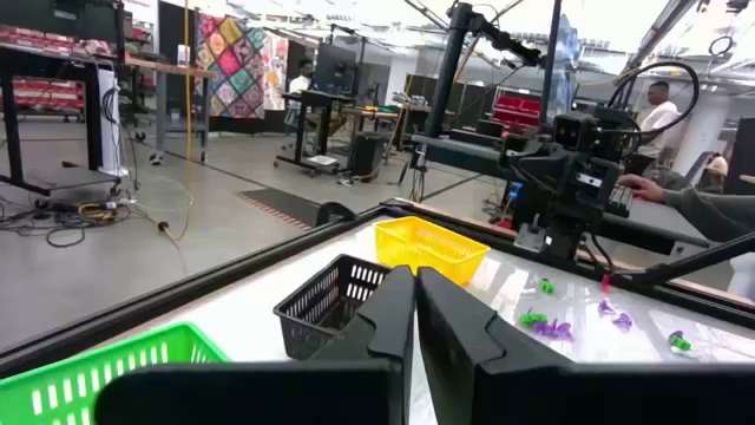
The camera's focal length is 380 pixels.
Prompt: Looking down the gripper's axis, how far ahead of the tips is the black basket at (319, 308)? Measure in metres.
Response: Roughly 0.253 m.

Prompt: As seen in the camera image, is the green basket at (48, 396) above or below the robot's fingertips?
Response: The green basket at (48, 396) appears below the robot's fingertips in the camera image.

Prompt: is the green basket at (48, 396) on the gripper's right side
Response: Nope.

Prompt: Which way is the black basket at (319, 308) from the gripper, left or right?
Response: Left, that's it.

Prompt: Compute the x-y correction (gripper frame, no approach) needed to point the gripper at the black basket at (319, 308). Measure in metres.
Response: Aligning the claw with the black basket at (319, 308) in the gripper frame takes 0.077 m left and 0.177 m down.

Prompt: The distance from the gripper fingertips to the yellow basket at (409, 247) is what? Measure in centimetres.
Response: Estimated at 43.0 cm.

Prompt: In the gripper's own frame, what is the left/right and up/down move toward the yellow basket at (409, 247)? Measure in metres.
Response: Move the gripper 0.029 m right and 0.169 m down.

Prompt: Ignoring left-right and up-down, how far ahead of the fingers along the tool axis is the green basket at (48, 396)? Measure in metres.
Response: About 0.079 m along the axis.

